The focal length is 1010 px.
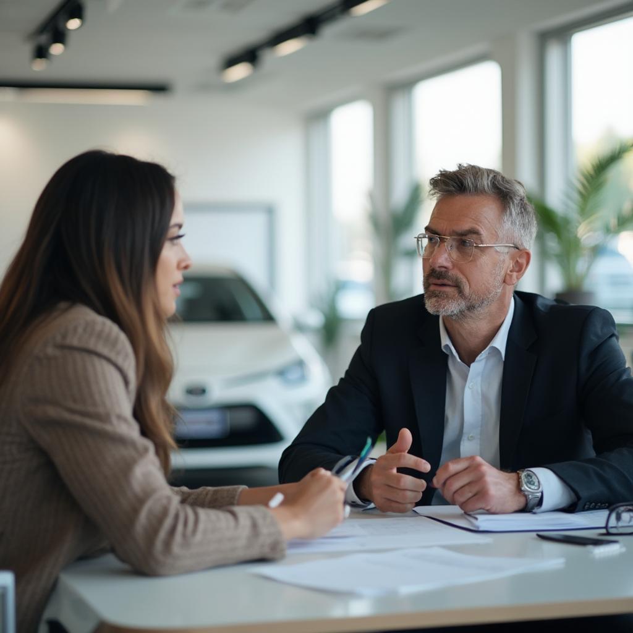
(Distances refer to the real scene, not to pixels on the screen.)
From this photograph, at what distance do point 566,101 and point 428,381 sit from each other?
571 centimetres

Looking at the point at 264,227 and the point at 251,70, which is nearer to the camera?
the point at 251,70

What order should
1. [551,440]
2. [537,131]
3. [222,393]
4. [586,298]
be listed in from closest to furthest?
[551,440], [222,393], [586,298], [537,131]

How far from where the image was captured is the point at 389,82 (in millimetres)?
10305

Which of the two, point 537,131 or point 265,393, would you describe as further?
point 537,131

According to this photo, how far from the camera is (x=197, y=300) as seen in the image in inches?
243

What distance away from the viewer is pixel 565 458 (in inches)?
96.7

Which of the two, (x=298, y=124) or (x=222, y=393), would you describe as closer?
(x=222, y=393)

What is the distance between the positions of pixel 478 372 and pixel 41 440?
131 cm

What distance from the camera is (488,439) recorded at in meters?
2.51

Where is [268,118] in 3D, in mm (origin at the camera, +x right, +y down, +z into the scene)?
(-578, -2391, 12203)

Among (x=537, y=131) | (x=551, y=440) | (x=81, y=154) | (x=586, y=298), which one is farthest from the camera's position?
(x=537, y=131)

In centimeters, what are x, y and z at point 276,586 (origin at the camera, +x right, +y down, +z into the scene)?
(-6, 39, 146)

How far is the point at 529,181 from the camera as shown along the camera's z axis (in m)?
7.80

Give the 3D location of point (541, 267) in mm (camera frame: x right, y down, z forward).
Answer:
(1753, -382, 7867)

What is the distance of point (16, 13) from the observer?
7539 millimetres

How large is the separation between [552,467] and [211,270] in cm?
444

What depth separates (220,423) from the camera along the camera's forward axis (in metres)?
5.33

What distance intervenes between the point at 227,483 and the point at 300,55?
15.5ft

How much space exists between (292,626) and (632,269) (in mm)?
6184

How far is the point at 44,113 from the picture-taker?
1124 centimetres

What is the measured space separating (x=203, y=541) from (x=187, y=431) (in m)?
3.81

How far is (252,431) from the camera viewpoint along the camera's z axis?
5.38 m
